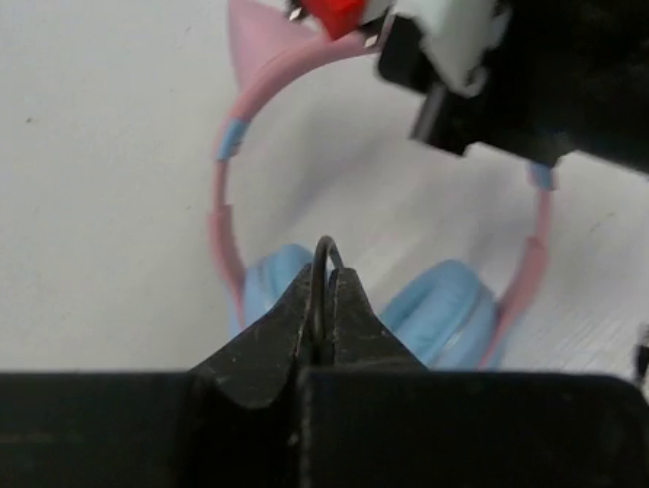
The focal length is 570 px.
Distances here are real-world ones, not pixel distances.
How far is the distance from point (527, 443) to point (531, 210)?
1.217 feet

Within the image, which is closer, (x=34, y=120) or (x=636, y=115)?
(x=636, y=115)

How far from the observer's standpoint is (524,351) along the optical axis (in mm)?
370

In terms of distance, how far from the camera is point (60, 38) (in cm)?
47.8

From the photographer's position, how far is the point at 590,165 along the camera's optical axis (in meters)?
0.371

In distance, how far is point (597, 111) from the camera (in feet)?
0.513

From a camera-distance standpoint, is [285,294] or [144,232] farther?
[144,232]

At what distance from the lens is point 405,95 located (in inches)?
15.96

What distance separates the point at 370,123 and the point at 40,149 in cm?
27.2

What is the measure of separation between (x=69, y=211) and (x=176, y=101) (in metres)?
0.122

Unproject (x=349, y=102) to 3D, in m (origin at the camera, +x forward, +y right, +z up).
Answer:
(0.415, 0.019, 0.104)

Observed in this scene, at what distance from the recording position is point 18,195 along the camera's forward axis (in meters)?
0.471

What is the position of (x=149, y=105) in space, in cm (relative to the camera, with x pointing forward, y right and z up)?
(45.2, -13.8, 11.0)

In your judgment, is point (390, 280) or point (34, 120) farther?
point (34, 120)

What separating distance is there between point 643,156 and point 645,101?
17 millimetres

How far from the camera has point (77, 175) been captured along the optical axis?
18.12 inches

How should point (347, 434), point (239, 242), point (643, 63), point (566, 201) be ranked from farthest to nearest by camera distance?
point (239, 242) → point (566, 201) → point (643, 63) → point (347, 434)

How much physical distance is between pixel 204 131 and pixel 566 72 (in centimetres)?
32.6

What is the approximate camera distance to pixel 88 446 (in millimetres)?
33

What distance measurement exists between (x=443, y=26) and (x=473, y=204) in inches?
10.64

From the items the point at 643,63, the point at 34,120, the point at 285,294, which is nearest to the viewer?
the point at 285,294

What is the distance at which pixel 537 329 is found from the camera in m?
0.370

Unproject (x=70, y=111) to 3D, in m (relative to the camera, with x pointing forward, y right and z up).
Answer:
(0.468, -0.206, 0.108)
